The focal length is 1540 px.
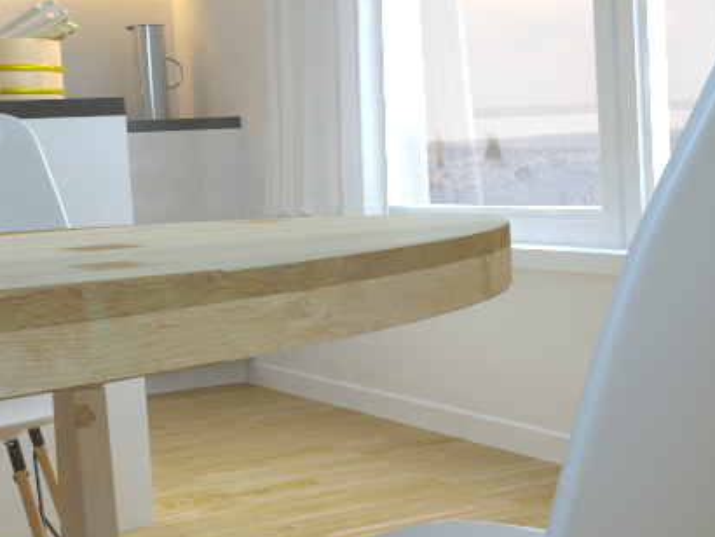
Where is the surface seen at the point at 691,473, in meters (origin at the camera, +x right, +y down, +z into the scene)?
(0.20, 0.12, 0.90)

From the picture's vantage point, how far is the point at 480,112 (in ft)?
13.9

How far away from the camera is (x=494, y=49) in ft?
13.6

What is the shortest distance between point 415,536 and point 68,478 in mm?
443

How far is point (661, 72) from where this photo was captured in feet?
11.5

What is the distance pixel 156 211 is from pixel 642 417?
4.58m

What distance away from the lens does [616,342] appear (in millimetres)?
829

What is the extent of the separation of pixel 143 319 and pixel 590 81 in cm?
281

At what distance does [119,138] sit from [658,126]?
3.99 feet

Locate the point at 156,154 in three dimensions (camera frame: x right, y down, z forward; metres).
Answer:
(-0.68, -0.39, 5.33)

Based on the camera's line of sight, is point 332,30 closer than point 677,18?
No

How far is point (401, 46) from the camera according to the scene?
4580 mm

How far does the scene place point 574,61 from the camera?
3.81 metres

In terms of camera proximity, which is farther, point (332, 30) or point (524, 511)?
point (332, 30)

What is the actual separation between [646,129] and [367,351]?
4.84 feet

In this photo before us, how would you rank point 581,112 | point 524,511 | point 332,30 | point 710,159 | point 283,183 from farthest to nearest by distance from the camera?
point 283,183 → point 332,30 → point 581,112 → point 524,511 → point 710,159

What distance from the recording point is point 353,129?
14.8 ft

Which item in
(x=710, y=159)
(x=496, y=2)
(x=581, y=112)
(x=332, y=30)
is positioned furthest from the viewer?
(x=332, y=30)

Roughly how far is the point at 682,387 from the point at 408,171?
3.76 metres

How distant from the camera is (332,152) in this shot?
180 inches

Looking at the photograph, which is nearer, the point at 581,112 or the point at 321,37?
the point at 581,112

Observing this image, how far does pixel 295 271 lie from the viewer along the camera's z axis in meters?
1.18

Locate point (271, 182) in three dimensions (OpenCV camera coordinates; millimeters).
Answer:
(-278, -281, 5075)
